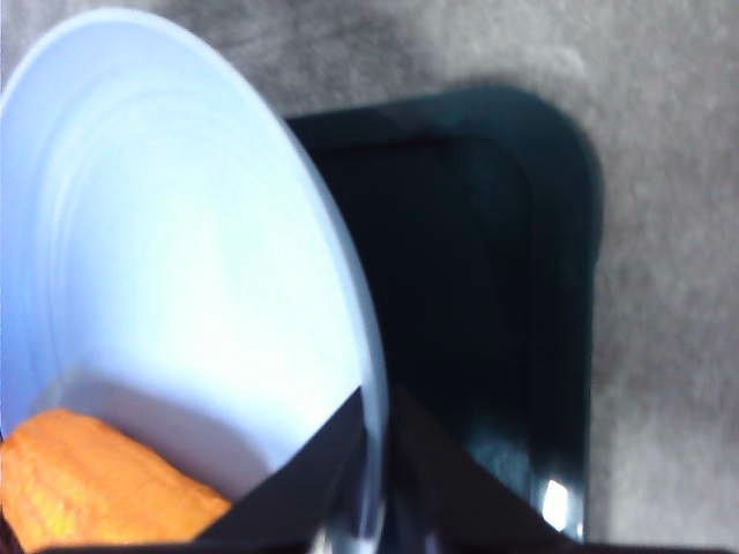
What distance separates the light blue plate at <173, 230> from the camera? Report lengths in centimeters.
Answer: approx. 17.3 centimeters
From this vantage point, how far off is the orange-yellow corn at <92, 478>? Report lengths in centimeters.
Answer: approx. 15.9 centimeters
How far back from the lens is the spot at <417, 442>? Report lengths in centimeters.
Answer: approx. 9.0 centimeters
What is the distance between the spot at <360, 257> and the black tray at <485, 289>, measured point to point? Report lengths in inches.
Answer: approx. 1.4 inches
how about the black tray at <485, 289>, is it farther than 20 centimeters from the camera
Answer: no
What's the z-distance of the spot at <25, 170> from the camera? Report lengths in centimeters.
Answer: approx. 19.4 centimeters
